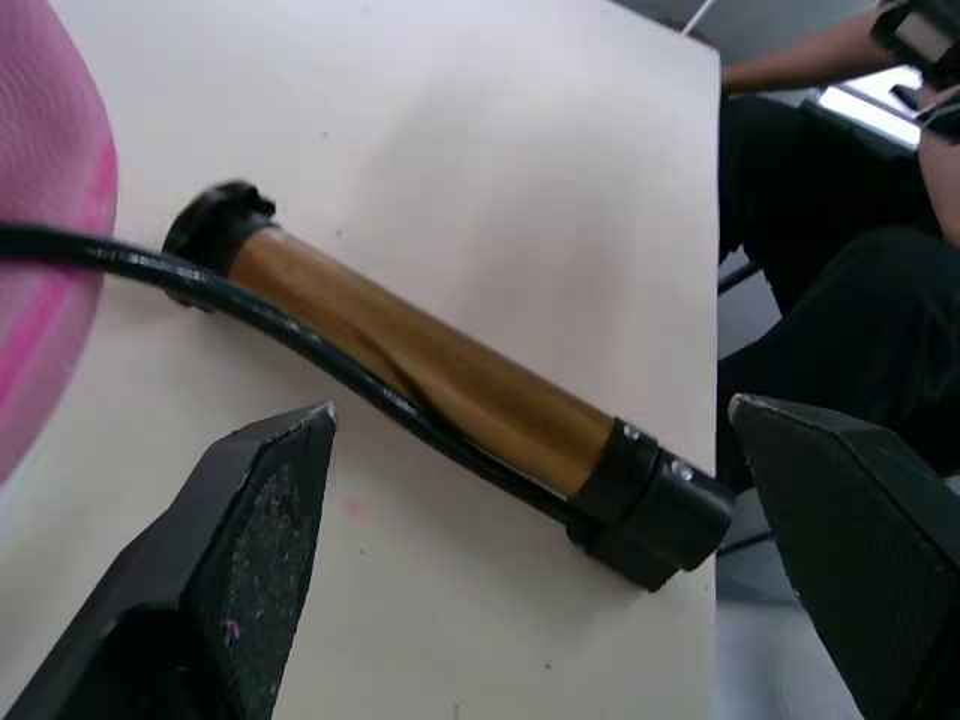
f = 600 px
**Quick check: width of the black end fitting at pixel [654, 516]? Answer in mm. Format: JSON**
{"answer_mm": 42}

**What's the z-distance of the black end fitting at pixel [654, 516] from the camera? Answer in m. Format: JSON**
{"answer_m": 0.171}

